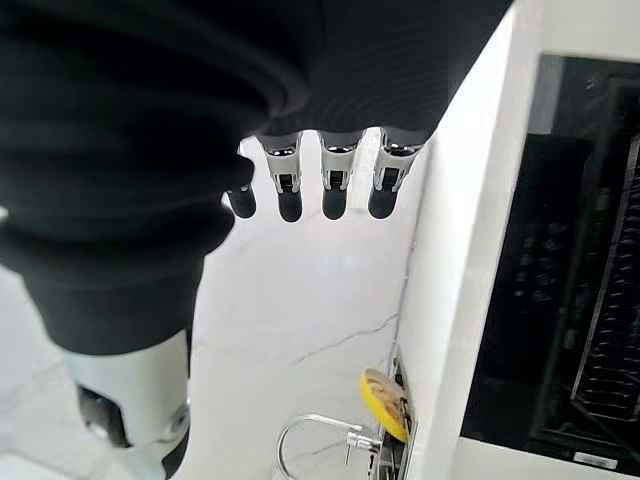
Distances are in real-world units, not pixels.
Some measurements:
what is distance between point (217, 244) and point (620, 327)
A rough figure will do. roughly 0.56 metres
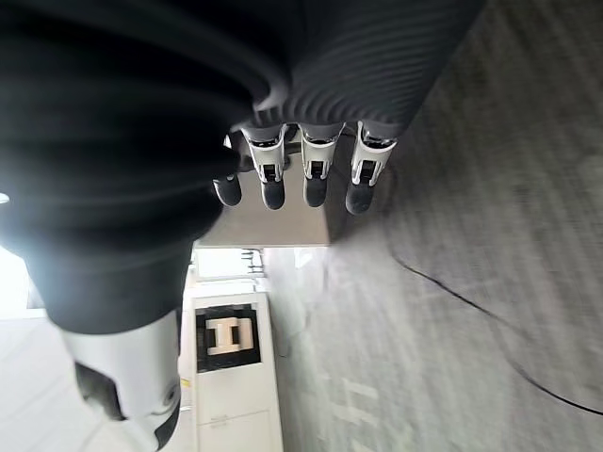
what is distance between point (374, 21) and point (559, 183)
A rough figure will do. roughly 0.78 metres
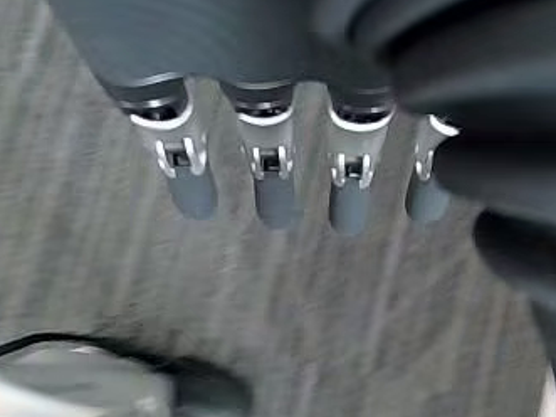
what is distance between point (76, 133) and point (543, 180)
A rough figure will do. roughly 0.63 metres
